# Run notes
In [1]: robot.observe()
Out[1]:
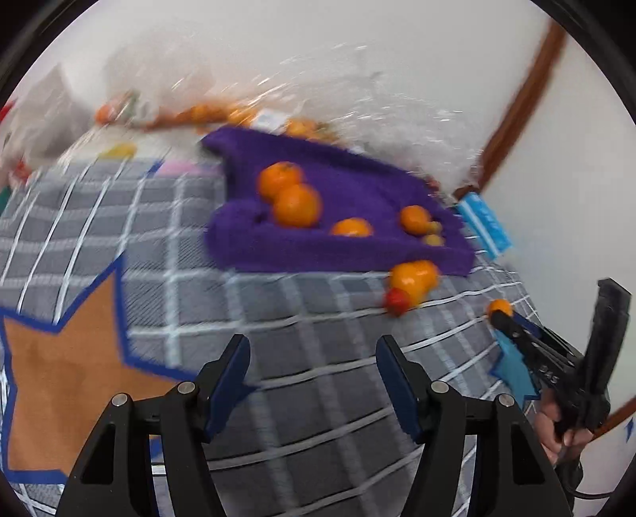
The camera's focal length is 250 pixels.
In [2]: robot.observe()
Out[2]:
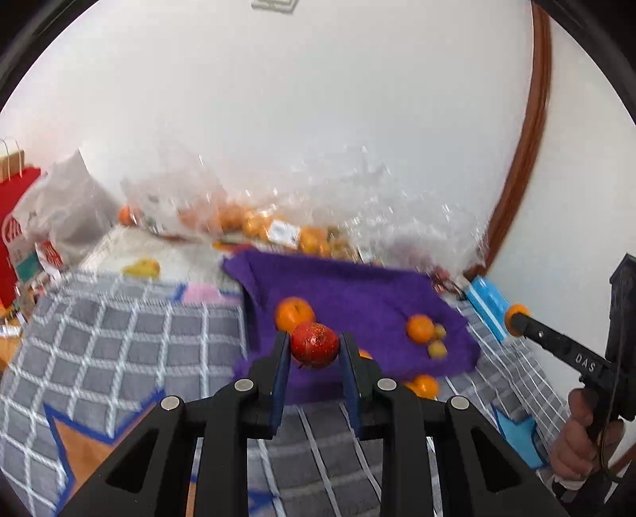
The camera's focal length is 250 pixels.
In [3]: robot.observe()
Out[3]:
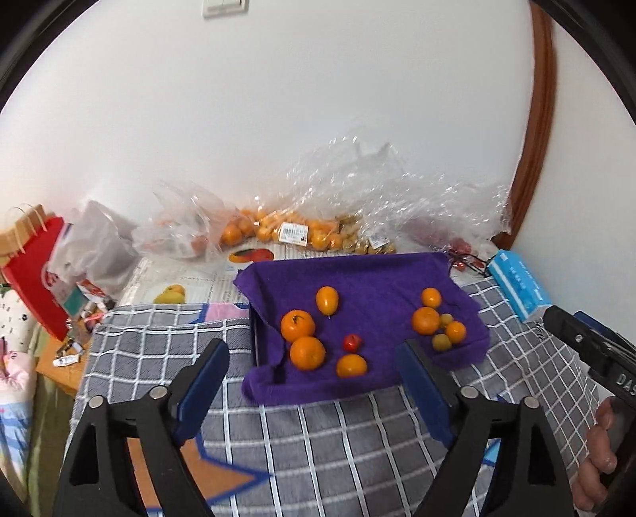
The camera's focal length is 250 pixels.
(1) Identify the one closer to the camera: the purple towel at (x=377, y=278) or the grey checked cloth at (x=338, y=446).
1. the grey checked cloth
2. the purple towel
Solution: 1.
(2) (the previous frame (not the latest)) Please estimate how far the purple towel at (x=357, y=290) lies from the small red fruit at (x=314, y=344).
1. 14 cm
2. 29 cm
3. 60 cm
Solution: 2.
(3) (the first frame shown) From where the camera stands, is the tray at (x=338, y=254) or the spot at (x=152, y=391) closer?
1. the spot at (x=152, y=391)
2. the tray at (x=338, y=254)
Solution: 1.
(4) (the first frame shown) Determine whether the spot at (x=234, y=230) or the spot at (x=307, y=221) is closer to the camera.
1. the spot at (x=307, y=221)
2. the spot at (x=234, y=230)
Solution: 2.
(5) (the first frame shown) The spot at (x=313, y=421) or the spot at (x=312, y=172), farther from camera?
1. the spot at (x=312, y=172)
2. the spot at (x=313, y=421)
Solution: 1.
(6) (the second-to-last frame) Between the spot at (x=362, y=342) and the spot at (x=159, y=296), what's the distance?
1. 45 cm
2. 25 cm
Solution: 2.
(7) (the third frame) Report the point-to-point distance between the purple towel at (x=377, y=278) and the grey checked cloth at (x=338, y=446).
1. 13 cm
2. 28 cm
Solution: 2.
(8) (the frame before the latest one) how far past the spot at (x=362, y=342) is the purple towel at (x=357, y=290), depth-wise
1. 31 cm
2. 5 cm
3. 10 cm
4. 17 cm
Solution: 3.
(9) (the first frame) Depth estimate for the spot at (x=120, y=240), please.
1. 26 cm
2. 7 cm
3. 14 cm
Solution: 3.
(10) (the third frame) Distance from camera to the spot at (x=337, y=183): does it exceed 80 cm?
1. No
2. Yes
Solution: 1.
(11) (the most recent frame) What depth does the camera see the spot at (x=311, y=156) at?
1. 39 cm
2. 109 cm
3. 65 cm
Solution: 1.
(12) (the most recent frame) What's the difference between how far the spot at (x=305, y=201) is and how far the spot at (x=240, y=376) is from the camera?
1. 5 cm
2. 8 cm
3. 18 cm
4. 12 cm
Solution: 3.
